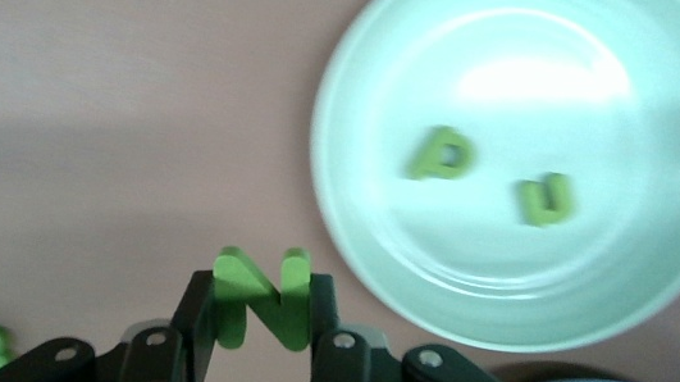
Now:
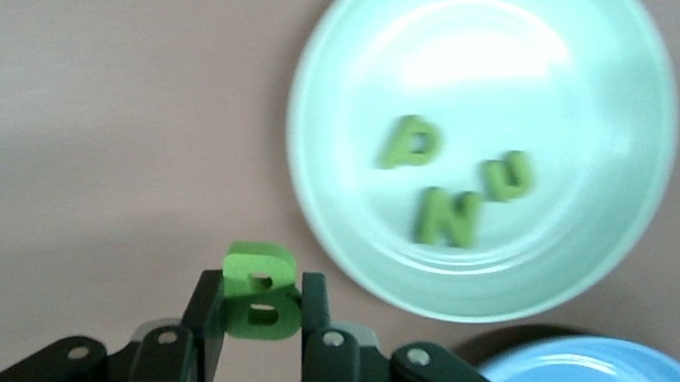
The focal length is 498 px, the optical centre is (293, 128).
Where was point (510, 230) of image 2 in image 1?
[544, 257]
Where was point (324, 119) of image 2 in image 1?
[352, 123]
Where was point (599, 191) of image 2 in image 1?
[650, 225]
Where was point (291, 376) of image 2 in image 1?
[301, 377]
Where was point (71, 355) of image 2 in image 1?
on the gripper
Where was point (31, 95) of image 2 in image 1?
[72, 78]
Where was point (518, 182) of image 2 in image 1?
[556, 207]
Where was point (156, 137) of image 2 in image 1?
[185, 128]
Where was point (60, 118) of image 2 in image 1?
[97, 102]
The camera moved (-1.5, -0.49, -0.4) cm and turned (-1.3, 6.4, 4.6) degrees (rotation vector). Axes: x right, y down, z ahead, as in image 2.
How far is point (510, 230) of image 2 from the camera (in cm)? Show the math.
Same point in image 1: (544, 257)
Lens distortion: small
Without the rotation = (544, 257) rotated by (1.3, -6.4, -4.6) degrees = (485, 222)
Disparity in x = 485 - 510 = -25 px
Pixels from centre = 485 - 293 = 192 px
Depth = (focal length · move right - pixels from centre · move ahead) / disparity = (498 · (-1.5) - 192 · (-0.4)) / (-25) = (-747 - (-76.8)) / (-25) = -670.2 / (-25) = 26.8 cm
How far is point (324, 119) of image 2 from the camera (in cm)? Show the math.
Same point in image 1: (352, 123)
Lens distortion: small
Without the rotation = (352, 123) rotated by (1.3, -6.4, -4.6) degrees = (295, 109)
Disparity in x = 295 - 324 = -29 px
Pixels from centre = 295 - 293 = 2 px
Depth = (focal length · move right - pixels from centre · move ahead) / disparity = (498 · (-1.5) - 2 · (-0.4)) / (-29) = (-747 - (-0.8)) / (-29) = -746.2 / (-29) = 25.7 cm
